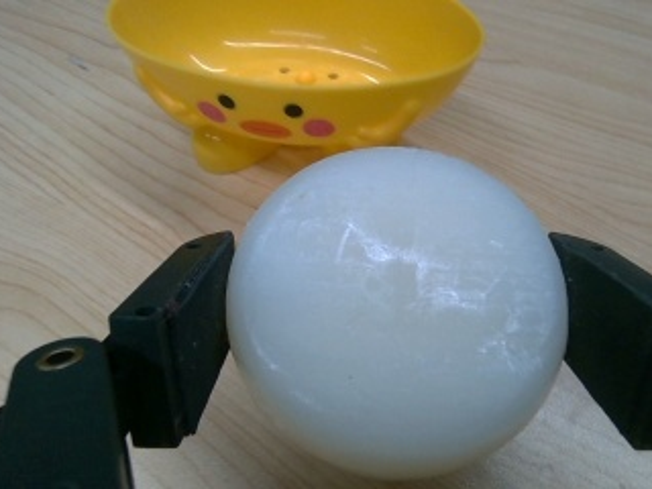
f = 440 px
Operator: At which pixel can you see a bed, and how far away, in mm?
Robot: Not in this picture.
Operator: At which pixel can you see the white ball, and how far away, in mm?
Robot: (400,310), 75 millimeters
